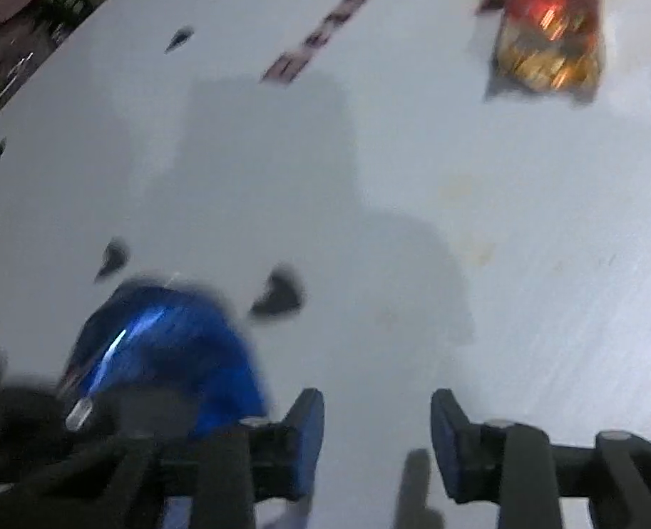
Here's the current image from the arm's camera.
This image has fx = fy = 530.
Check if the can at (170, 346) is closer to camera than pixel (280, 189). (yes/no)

Yes

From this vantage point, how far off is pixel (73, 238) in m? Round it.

Approx. 0.32 m

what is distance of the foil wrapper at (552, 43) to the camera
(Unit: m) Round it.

Approx. 0.24 m

